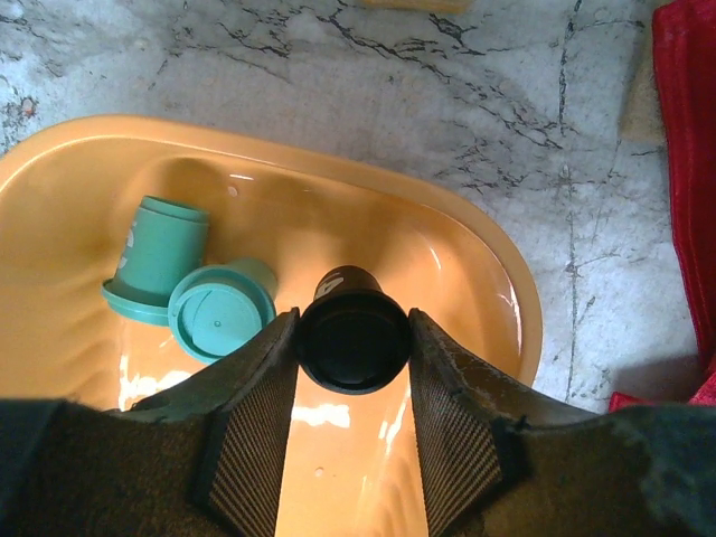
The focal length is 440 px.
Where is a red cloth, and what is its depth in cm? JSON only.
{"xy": [688, 168], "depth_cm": 16.7}
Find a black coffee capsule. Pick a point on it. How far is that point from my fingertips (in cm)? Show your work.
Where the fingertips would meet: pixel (343, 324), depth ≈ 14.9 cm
Black coffee capsule: pixel (351, 341), depth ≈ 13.1 cm
Forward = object depth − fingertip depth = 13.1 − 14.9 = -1.8 cm
Right of the fingertips ≈ 0.3 cm
Down from the fingertips ≈ 0.3 cm
Total distance = √(forward² + right² + down²) = √((-1.8)² + 0.3² + 0.3²) = 1.8 cm
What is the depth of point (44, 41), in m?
0.16
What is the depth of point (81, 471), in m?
0.04
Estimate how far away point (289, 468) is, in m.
0.21
